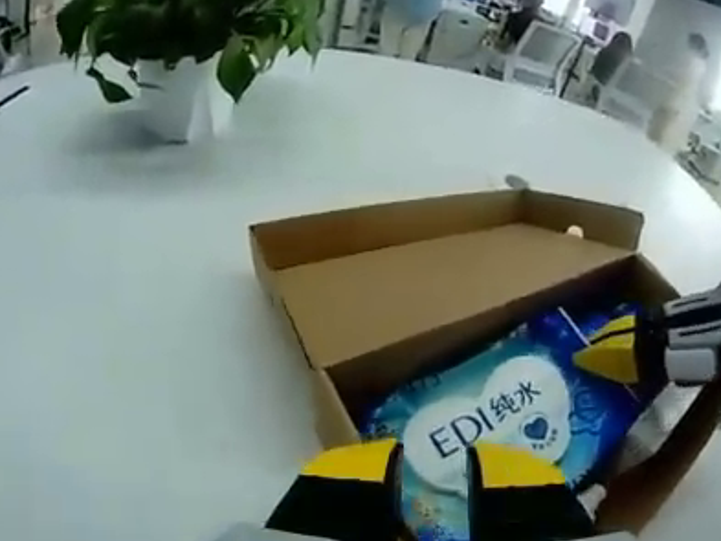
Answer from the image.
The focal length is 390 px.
Prompt: How far is it from pixel [556, 441] over to pixel [417, 191]? Give it in feet.
Response: approx 1.1 ft

Prompt: Tell which is farther away: pixel [606, 13] or pixel [556, 441].
Response: Pixel [606, 13] is farther.

Prompt: Q: distance between pixel [606, 13] and pixel [556, 83]? Give it in feet.
Response: That's roughly 4.2 ft.

Prompt: Depth of pixel [545, 35] from the viewer? Give it in feet.
Response: 6.2 ft.

Prompt: Give me the depth of pixel [597, 59]. Give it in feet.
Response: The camera is 7.3 ft from pixel [597, 59].

Prompt: Depth estimate for pixel [351, 149], please. Give it in feet.
Response: About 1.7 ft from the camera.

Prompt: Which is the closer of the two, pixel [417, 191] or pixel [556, 83]?
Response: The closer one is pixel [417, 191].

